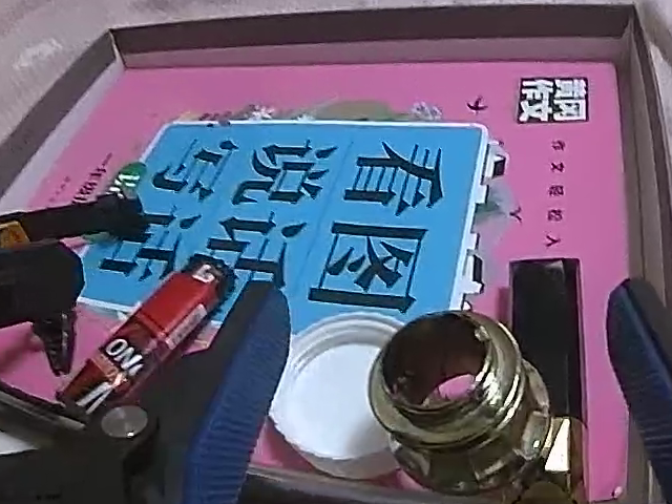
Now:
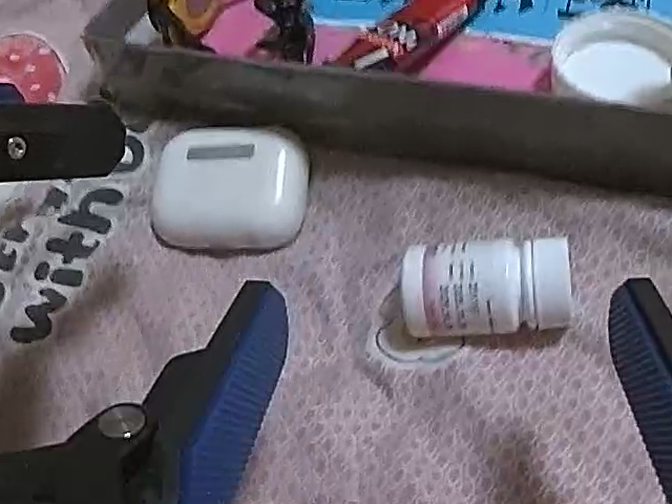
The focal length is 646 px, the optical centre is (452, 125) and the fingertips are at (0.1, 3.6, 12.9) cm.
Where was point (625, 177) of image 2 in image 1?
out of view
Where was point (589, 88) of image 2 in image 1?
[307, 435]
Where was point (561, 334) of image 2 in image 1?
out of view
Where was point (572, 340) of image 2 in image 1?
out of view
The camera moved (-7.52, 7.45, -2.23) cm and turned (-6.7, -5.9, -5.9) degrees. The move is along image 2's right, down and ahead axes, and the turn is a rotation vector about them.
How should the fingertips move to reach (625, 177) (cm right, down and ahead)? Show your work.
Same point in image 1: out of view, so can't triangulate
Depth ≈ 19.2 cm
Right of the camera ≈ 5.3 cm
Down from the camera ≈ 1.6 cm
Offset = (right, down, depth) - fingertips = (5.3, 1.6, 19.2) - (0.1, 3.6, 12.9) = (5.2, -2.0, 6.3) cm
Is that point where the fingertips would close? no
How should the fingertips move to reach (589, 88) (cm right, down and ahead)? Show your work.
Same point in image 1: (307, 435)
Lens distortion: too large to triangulate
Depth ≈ 21.0 cm
Right of the camera = (x - centre x) × depth / focal length = (589 - 452) × 21.0 / 646 = 4.5 cm
Down from the camera = (y - centre y) × depth / focal length = (88 - 125) × 21.0 / 646 = -1.2 cm
Offset = (right, down, depth) - fingertips = (4.5, -1.2, 21.0) - (0.1, 3.6, 12.9) = (4.4, -4.8, 8.1) cm
Is that point where the fingertips would close? no
